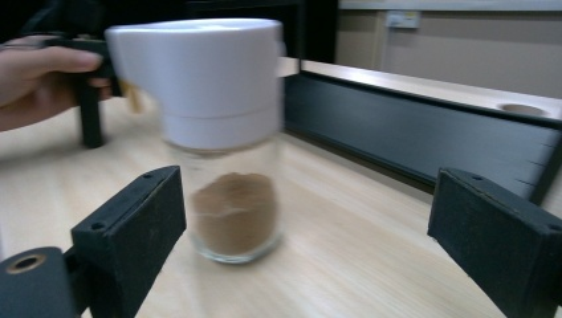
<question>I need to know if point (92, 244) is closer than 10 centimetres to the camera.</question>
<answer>yes</answer>
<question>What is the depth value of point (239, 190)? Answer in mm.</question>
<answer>It's about 167 millimetres away.</answer>
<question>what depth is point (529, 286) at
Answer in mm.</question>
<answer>Looks like 63 millimetres.</answer>
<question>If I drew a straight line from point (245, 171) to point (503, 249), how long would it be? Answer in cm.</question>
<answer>Approximately 12.2 centimetres.</answer>
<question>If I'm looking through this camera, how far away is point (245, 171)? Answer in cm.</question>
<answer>Close to 16.5 centimetres.</answer>
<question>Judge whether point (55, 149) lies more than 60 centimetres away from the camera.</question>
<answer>no</answer>
